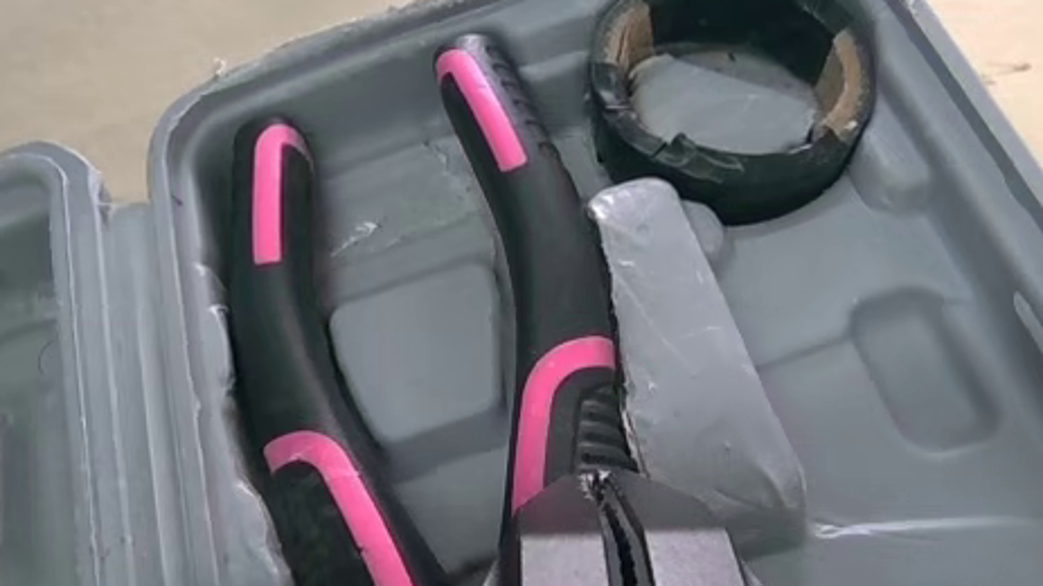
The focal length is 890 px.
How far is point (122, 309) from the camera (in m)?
0.14
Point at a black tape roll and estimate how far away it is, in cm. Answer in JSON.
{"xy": [726, 1], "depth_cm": 14.6}
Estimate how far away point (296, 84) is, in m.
0.15
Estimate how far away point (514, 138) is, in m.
0.14
